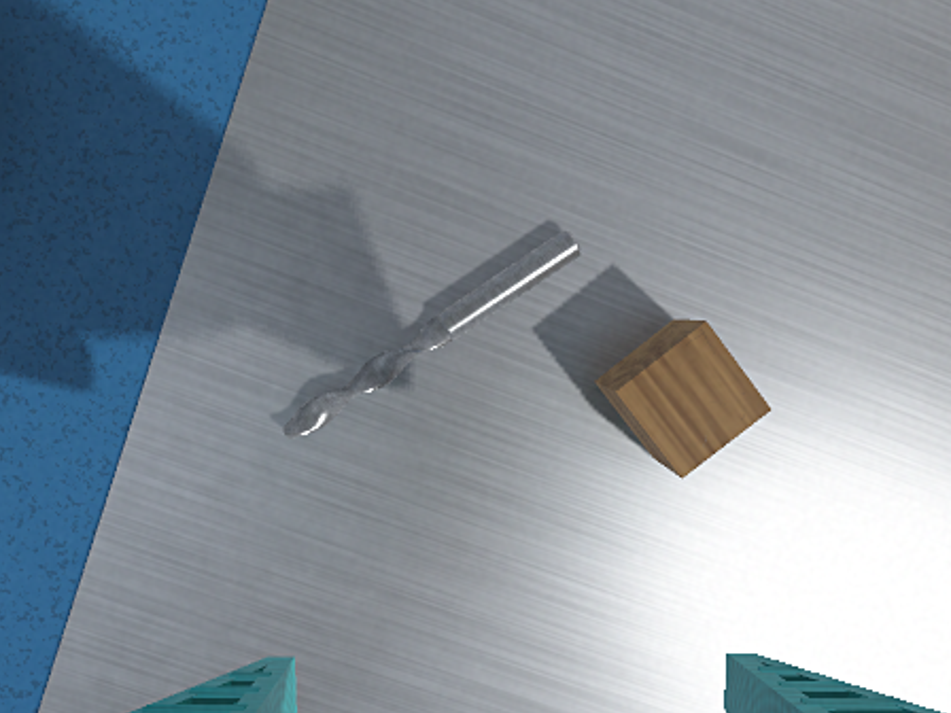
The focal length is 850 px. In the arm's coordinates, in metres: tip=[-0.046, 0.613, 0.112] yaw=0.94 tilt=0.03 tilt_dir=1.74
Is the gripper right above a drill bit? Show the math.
Drill bit: at (442, 329)
Going straight down, the gripper lands at: (480, 537)
Error right in the picture ≈ -0.010 m
Error up in the picture ≈ 0.056 m
Picture right, in the arm's axes = (cos(yaw), sin(yaw)) = (cos(0.94), sin(0.94)) = (0.590, 0.808)
Picture up, in the arm's axes = (-sin(yaw), cos(yaw)) = (-0.808, 0.590)
Move = error right · picture right + error up · picture up = -0.010 · (0.590, 0.808) + 0.056 · (-0.808, 0.590) = (-0.051, 0.025) m
Goal = tip + move = (-0.046, 0.613) + (-0.051, 0.025) = (-0.097, 0.638) m
Length of the move = √((-0.051)² + 0.025²) = 0.057 m
Lined up (within 0.02 m)? 0.057 ≥ 0.02, so no
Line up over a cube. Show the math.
Cube: at (682, 395)
Going straight down, the gripper lands at: (480, 537)
Error right in the picture ≈ 0.045 m
Error up in the picture ≈ 0.042 m
Picture right, in the arm's axes = (cos(yaw), sin(yaw)) = (cos(0.94), sin(0.94)) = (0.590, 0.808)
Picture up, in the arm's axes = (-sin(yaw), cos(yaw)) = (-0.808, 0.590)
Move = error right · picture right + error up · picture up = 0.045 · (0.590, 0.808) + 0.042 · (-0.808, 0.590) = (-0.007, 0.061) m
Goal = tip + move = (-0.046, 0.613) + (-0.007, 0.061) = (-0.053, 0.674) m
Length of the move = √((-0.007)² + 0.061²) = 0.061 m
Lined up before the move (within 0.02 m)? 0.061 ≥ 0.02, so no
